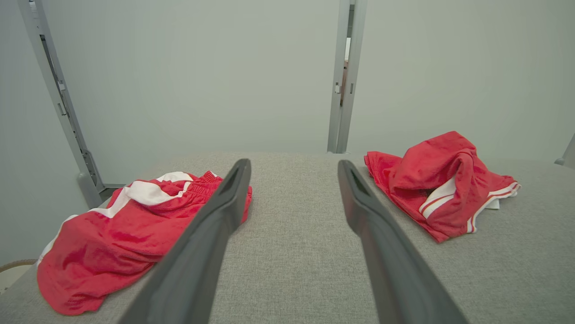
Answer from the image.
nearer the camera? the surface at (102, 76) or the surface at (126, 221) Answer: The surface at (126, 221).
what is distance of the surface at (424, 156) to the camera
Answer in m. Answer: 0.355 metres.
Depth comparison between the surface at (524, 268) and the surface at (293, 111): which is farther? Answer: The surface at (293, 111).
